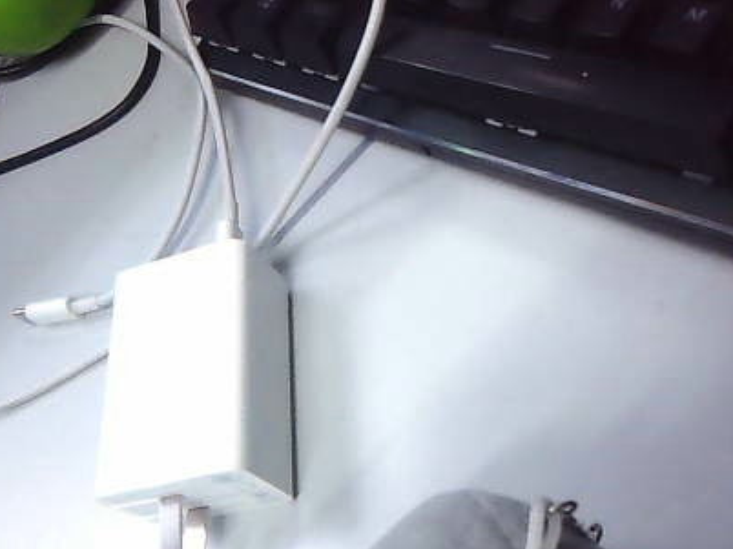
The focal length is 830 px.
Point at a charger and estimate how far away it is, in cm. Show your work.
Position in the image: (196, 414)
Endpoints: (194, 250), (194, 509)
Size in the image = 509 − 250 = 259 px
Real size ≈ 7.0 cm
Distance from the camera = focal length × real size ÷ size in the image = 830 × 7.0 ÷ 259 = 22.4 cm
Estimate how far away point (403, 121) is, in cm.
23.5
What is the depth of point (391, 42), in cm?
22.7
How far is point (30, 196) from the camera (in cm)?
32.4
